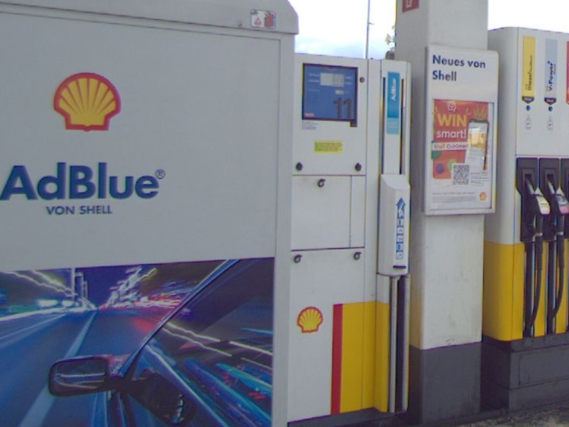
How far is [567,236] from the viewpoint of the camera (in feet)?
14.6

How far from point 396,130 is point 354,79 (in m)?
0.35

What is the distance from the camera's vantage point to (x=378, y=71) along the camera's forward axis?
3.99m

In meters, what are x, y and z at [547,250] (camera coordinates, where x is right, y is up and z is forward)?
(1.55, -0.22, 4.46)

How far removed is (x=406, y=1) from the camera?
417 centimetres

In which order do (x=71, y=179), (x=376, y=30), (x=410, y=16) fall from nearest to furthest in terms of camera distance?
(x=71, y=179), (x=376, y=30), (x=410, y=16)

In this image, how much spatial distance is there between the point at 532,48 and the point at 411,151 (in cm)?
90

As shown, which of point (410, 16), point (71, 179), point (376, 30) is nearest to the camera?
point (71, 179)

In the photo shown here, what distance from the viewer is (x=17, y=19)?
10.7ft

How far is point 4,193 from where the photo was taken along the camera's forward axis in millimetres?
3327

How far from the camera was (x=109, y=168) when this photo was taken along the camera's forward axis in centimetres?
342

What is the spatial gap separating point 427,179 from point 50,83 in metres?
1.85

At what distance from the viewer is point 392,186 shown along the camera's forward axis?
393 centimetres

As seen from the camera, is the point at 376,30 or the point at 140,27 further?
the point at 376,30

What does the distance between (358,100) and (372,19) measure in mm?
401

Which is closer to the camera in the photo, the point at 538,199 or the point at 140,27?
the point at 140,27

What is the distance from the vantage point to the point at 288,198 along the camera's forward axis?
3866mm

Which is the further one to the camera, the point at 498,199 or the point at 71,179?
the point at 498,199

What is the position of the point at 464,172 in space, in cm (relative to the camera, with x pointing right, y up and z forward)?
(97, 21, 419)

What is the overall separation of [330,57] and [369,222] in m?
0.82

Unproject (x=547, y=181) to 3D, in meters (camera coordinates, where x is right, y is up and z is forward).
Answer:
(1.47, 0.16, 4.23)

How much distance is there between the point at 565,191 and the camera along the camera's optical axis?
433 centimetres

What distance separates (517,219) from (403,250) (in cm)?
67
